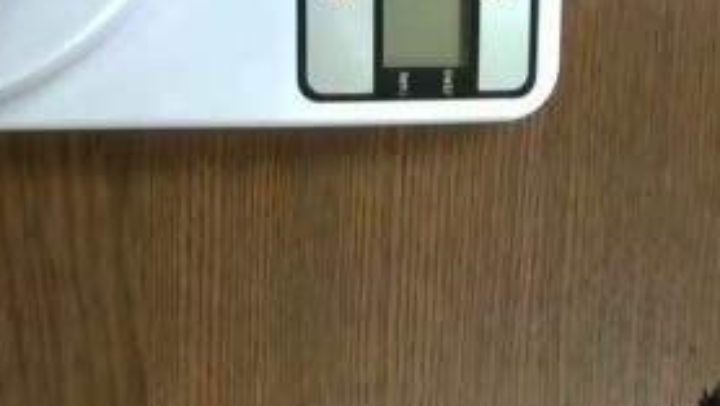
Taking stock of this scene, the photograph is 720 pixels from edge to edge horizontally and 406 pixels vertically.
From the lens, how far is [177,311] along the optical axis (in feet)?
0.71

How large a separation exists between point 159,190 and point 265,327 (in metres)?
0.04

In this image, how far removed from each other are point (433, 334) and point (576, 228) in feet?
0.15

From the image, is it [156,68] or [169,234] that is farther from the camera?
[169,234]

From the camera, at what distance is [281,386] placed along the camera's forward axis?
22.4cm

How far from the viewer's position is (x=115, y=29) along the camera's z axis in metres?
0.18

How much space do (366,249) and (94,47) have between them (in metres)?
0.09

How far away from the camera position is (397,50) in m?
0.19

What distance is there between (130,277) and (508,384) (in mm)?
103

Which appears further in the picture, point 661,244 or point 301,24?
point 661,244

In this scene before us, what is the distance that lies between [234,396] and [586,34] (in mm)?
130

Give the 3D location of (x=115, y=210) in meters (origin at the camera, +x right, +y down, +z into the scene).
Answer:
(-0.062, 0.002, 0.210)

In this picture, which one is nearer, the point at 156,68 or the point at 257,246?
the point at 156,68

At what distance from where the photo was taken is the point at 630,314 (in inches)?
9.06

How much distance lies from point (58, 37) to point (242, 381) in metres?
0.10

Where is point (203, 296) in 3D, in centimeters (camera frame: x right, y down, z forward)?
(-4.1, 2.4, 21.7)

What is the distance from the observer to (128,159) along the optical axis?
0.680 ft

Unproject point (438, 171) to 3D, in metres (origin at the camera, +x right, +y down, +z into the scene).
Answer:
(0.020, -0.008, 0.216)

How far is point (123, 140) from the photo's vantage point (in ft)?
0.68

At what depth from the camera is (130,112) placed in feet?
0.60

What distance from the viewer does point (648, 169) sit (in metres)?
0.22
